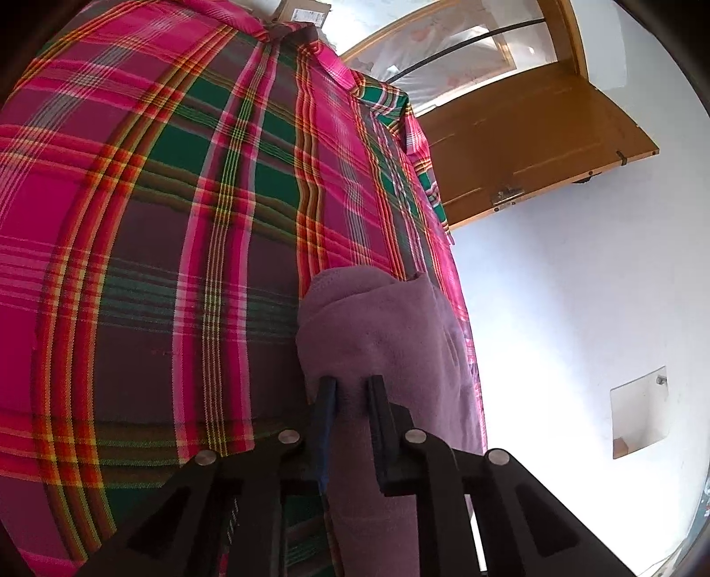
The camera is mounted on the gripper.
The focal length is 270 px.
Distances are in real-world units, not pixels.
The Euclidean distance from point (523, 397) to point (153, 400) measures 153.1 cm.
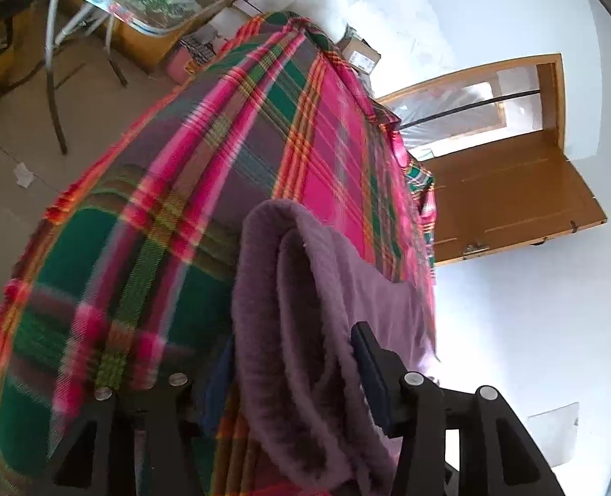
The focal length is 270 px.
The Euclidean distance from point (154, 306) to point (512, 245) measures 168.3 cm.
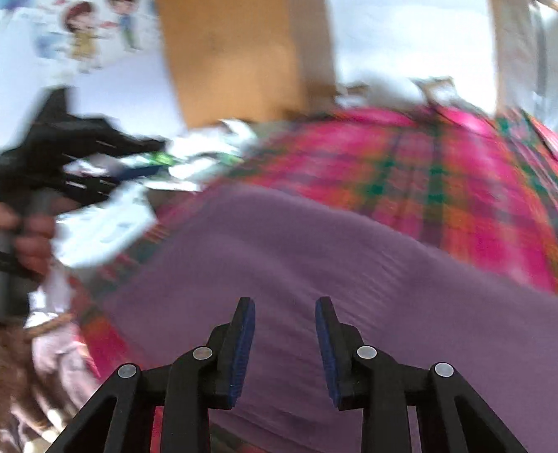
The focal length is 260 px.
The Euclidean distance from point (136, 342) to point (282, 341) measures 13.0 cm.
